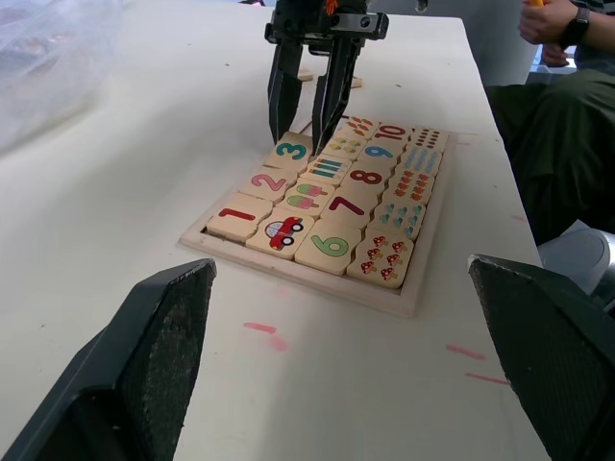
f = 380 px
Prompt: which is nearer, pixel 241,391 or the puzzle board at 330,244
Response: Pixel 241,391, I think.

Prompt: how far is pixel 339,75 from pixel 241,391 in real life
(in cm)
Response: That's roughly 19.8cm.

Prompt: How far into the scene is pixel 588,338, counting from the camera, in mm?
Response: Maybe 61mm.

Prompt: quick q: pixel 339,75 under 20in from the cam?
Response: yes

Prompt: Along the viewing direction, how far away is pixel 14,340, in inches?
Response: Depth: 6.4in.

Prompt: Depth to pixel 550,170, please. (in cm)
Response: Estimated at 69.6cm.

